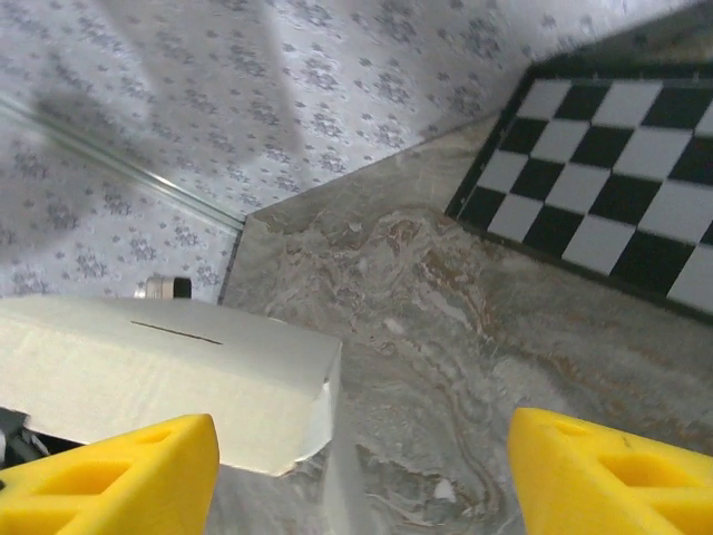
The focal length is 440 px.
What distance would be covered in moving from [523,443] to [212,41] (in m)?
0.534

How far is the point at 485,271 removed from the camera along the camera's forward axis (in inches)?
17.43

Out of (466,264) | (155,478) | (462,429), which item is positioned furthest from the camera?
(466,264)

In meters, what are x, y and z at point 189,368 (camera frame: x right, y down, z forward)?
(-0.063, 0.038, 0.164)

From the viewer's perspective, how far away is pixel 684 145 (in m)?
0.314

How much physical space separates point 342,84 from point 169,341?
1.390ft

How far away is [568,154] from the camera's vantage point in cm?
37.8

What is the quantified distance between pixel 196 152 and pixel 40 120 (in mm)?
235

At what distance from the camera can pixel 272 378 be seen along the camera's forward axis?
0.536 feet

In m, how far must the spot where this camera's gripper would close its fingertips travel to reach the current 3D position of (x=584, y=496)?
0.044

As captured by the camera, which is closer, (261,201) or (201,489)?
(201,489)

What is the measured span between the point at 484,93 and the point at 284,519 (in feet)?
1.788

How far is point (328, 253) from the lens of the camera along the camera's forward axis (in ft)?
2.120

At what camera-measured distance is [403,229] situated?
551 millimetres

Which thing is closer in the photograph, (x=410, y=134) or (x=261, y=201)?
(x=410, y=134)

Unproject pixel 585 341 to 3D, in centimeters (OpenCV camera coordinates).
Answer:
(18.4, 6.0, 35.0)

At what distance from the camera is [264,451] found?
0.151m

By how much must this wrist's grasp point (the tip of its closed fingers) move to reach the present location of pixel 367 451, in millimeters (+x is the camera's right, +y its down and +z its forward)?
(9, 160, 368)

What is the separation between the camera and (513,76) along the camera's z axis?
46.3 centimetres

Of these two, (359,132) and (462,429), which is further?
(359,132)

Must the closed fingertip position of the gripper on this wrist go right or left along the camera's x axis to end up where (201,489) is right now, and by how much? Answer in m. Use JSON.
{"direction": "left", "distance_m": 0.033}

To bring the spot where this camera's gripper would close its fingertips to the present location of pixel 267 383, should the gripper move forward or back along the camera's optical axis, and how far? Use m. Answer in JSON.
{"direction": "forward", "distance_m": 0.067}

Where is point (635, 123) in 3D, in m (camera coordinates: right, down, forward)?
(0.223, -0.116, 0.346)

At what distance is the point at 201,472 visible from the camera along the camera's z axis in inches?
3.41

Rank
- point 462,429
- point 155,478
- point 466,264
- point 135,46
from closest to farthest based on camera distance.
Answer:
1. point 155,478
2. point 462,429
3. point 466,264
4. point 135,46

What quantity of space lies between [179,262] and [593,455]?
2.733ft

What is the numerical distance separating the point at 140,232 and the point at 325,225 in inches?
13.72
